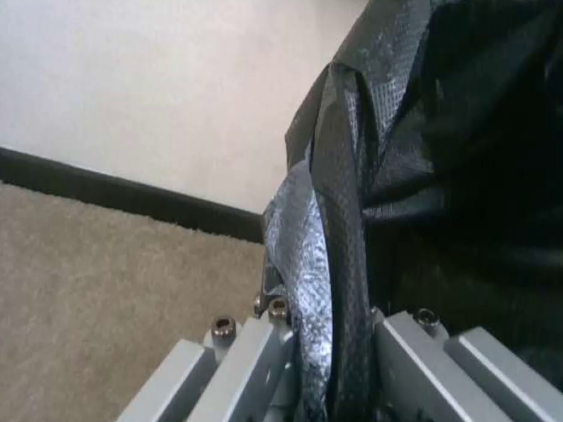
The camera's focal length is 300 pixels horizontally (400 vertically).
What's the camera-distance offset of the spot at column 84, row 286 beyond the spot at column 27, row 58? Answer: 6.0 cm
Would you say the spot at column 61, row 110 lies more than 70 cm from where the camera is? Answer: nope
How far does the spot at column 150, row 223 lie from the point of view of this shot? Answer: 52.8 cm
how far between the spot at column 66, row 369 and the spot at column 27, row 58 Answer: 29.8 cm
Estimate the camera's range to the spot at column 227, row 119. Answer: 44.4 cm
